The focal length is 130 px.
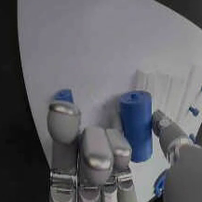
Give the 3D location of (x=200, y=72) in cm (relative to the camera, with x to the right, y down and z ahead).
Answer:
(17.7, -5.5, 18.6)

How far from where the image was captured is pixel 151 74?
147 mm

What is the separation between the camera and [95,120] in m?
0.14

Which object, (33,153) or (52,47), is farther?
(33,153)

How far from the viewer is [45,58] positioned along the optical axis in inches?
3.92

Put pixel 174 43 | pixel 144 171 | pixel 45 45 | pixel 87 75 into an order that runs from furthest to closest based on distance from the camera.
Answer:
pixel 144 171 > pixel 174 43 > pixel 87 75 > pixel 45 45

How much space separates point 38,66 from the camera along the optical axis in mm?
99

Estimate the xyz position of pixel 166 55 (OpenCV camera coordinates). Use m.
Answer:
(0.078, -0.051, 0.145)

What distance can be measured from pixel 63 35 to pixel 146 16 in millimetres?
81

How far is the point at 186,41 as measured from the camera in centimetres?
15.0

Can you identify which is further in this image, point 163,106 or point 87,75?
point 163,106

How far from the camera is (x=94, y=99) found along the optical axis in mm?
129

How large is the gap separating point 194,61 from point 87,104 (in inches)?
6.97

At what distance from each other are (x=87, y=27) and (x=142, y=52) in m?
0.06

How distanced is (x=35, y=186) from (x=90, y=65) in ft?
0.41

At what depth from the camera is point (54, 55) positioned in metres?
0.10

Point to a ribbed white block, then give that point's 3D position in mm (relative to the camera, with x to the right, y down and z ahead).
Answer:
(166, 87), at (91, -20, 165)

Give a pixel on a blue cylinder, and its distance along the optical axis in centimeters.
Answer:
(136, 125), 12.2 centimeters

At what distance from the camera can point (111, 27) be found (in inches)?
4.42
